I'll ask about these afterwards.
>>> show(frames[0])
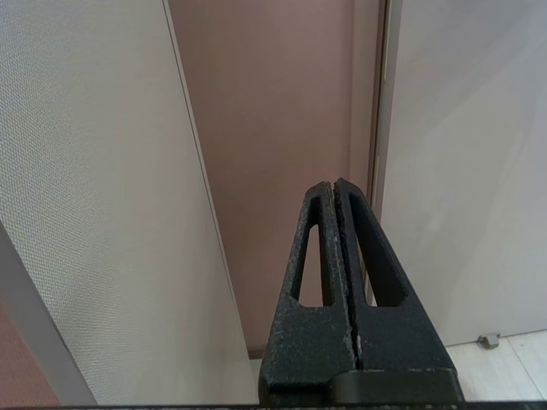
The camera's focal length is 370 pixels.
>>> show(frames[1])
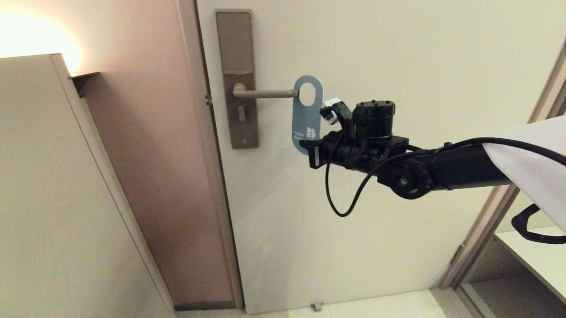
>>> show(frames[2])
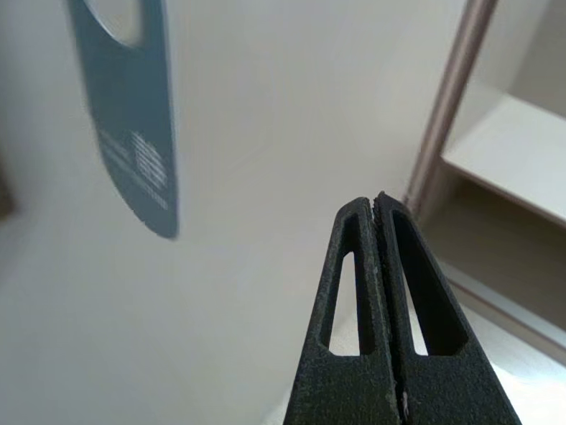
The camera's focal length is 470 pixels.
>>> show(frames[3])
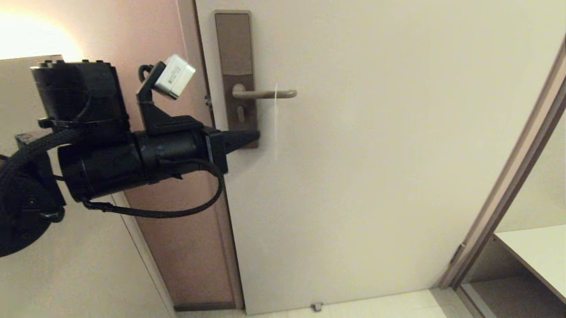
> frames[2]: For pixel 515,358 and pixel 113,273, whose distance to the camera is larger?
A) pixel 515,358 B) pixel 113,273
A)
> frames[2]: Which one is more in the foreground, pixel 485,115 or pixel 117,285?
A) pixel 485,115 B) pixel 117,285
B)
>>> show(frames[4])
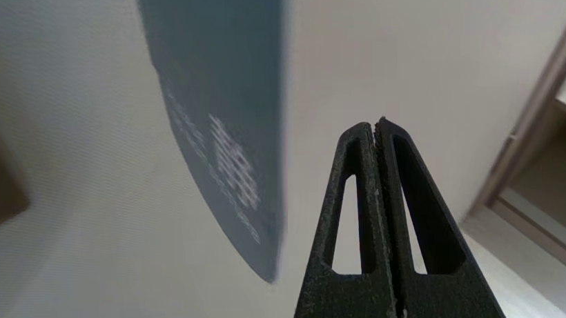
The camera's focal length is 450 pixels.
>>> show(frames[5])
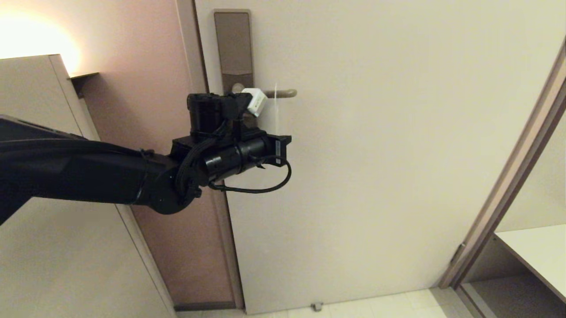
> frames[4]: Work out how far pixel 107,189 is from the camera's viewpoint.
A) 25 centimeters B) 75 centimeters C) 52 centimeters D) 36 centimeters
A)
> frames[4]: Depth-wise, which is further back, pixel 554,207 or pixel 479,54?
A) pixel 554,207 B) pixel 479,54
A)
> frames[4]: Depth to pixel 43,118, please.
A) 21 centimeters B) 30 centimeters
A)
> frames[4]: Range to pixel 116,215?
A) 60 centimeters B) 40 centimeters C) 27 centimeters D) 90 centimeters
C)
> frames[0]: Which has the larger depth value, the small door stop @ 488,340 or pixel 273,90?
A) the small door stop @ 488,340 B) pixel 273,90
A)
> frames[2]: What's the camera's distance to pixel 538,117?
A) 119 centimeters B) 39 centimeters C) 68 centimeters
A)
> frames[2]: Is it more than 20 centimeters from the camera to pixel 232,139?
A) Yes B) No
A)
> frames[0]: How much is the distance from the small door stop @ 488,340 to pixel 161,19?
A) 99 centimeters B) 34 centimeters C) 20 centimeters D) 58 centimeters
A)
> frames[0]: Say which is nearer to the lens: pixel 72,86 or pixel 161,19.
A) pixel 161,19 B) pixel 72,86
B)
